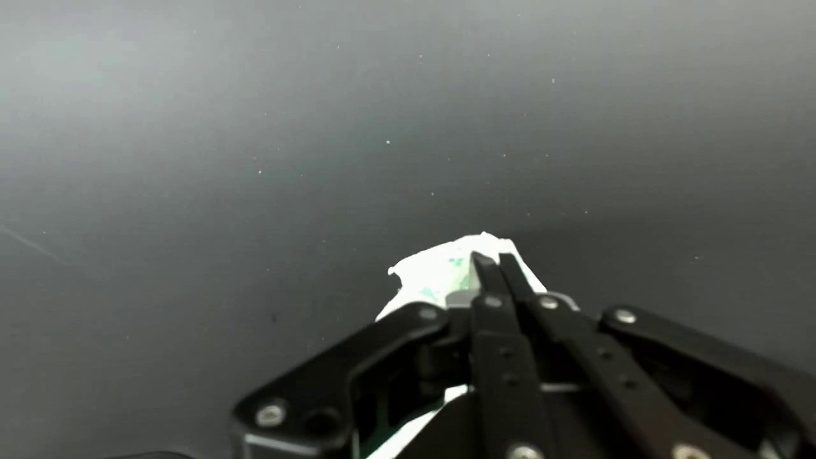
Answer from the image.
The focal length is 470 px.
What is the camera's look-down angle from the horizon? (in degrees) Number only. 72
